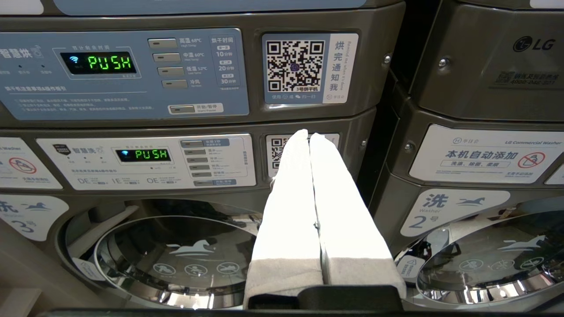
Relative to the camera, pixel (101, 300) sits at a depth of 85 centimetres.
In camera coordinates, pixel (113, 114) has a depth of 34 centimetres.
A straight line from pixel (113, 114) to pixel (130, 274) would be 51 centimetres long.
